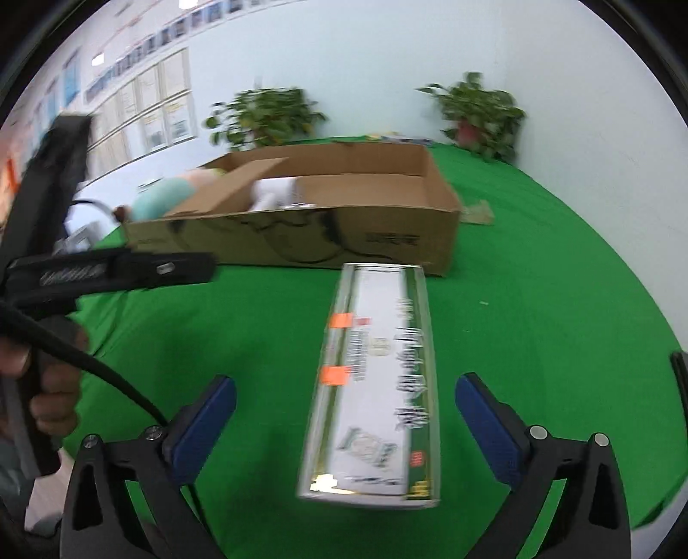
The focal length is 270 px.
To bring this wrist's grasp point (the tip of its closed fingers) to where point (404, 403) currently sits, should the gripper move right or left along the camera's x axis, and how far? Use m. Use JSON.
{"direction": "right", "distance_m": 0.030}

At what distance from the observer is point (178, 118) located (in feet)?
3.537

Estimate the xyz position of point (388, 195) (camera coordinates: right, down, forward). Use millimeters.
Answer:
(74, -174, 414)

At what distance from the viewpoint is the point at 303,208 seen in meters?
0.230

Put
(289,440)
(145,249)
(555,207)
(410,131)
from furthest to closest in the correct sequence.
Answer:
1. (410,131)
2. (555,207)
3. (145,249)
4. (289,440)

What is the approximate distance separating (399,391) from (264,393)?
0.304ft

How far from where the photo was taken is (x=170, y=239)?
281mm

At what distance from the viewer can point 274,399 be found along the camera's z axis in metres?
0.167

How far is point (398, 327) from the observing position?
0.170 meters

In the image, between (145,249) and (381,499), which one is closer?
(381,499)

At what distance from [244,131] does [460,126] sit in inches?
35.85

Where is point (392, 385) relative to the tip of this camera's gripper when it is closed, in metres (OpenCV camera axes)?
(0.025, 0.011, 0.010)

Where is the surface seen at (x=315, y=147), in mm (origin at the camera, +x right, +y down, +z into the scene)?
(-62, -324, 495)

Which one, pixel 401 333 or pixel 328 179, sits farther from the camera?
pixel 328 179

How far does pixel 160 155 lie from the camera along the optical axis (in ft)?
4.052

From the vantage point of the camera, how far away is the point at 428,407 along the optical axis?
12.8 cm

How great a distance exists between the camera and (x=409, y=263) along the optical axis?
0.850 feet

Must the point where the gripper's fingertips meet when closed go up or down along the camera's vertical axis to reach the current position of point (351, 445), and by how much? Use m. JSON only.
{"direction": "down", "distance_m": 0.035}

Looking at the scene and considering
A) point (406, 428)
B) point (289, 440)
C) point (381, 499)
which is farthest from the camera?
point (289, 440)

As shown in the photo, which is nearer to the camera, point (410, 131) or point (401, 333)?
point (401, 333)

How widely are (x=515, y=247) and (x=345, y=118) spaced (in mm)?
1123

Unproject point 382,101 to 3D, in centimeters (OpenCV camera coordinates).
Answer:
(17.4, -92.6, 97.6)

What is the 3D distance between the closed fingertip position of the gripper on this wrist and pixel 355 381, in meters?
0.017

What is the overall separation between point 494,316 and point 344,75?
127.1cm

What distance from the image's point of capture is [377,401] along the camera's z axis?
0.438 feet

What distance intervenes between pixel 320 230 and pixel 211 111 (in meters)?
1.462

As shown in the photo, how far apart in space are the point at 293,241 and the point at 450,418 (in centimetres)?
21.2
